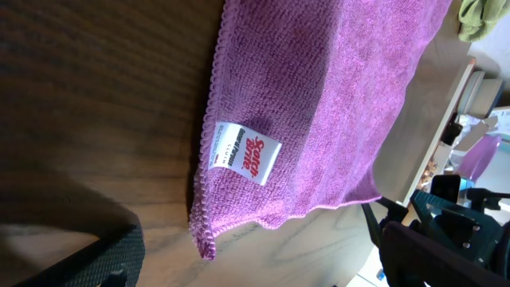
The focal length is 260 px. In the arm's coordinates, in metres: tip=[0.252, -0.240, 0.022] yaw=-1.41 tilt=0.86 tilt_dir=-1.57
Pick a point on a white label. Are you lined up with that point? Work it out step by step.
White label: pixel (245, 151)
Spot straight below the gripper: (210, 202)
Offset right in the picture ≈ 0.019 m
Offset up in the picture ≈ 0.018 m
Picture right, in the arm's axes = (cos(yaw), sin(yaw)) = (cos(-1.41), sin(-1.41)) = (0.160, -0.987)
Picture up, in the arm's axes = (-sin(yaw), cos(yaw)) = (0.987, 0.160)
Move = offset right · picture right + offset up · picture up = 0.019 · (0.160, -0.987) + 0.018 · (0.987, 0.160) = (0.021, -0.016) m
Target = tip + move = (0.252, -0.240) + (0.021, -0.016) = (0.273, -0.256) m
Length of the move = √(0.021² + (-0.016)²) = 0.026 m
Lined up (within 0.02 m)? 0.026 ≥ 0.02, so no
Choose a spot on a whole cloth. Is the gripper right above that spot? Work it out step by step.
Whole cloth: pixel (315, 58)
Spot straight below the gripper: (210, 202)
Offset right in the picture ≈ 0.063 m
Offset up in the picture ≈ 0.049 m
Picture right, in the arm's axes = (cos(yaw), sin(yaw)) = (cos(-1.41), sin(-1.41)) = (0.160, -0.987)
Picture up, in the arm's axes = (-sin(yaw), cos(yaw)) = (0.987, 0.160)
Move = offset right · picture right + offset up · picture up = 0.063 · (0.160, -0.987) + 0.049 · (0.987, 0.160) = (0.058, -0.054) m
Target = tip + move = (0.252, -0.240) + (0.058, -0.054) = (0.310, -0.294) m
Length of the move = √(0.058² + (-0.054)²) = 0.079 m
Lined up (within 0.02 m)? 0.079 ≥ 0.02, so no
